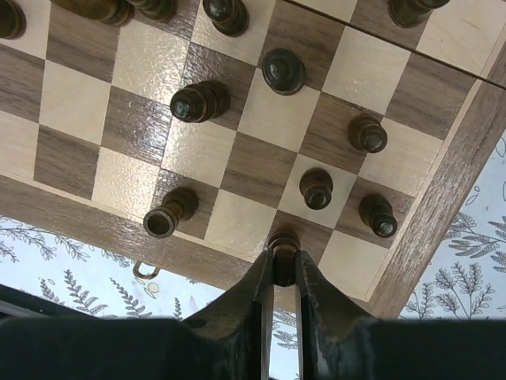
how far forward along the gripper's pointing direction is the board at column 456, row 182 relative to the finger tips 3.8 cm ahead.
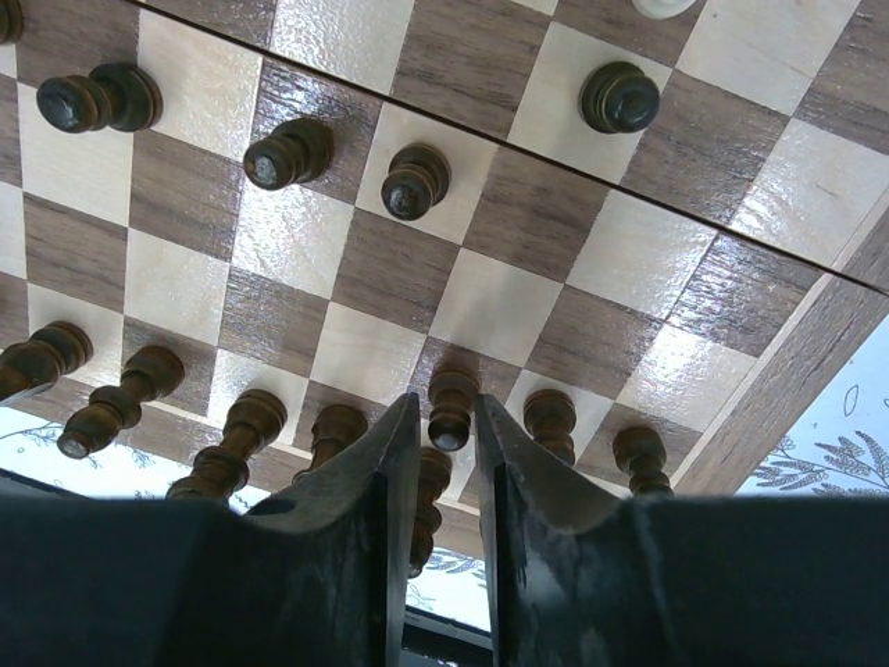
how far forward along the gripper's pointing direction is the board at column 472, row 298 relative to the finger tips 2.8 cm ahead.
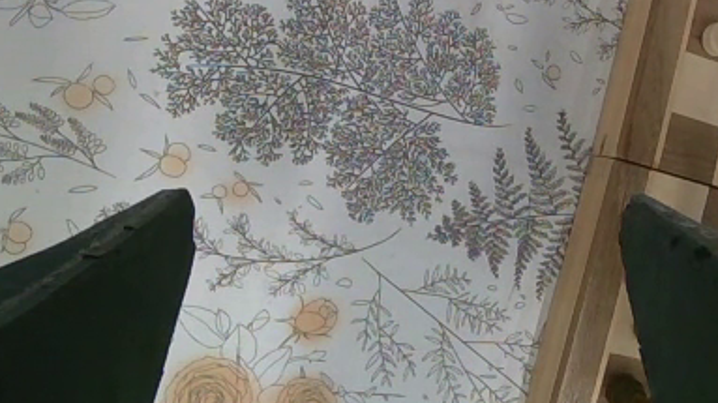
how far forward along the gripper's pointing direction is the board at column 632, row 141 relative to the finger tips 12.8 cm ahead.
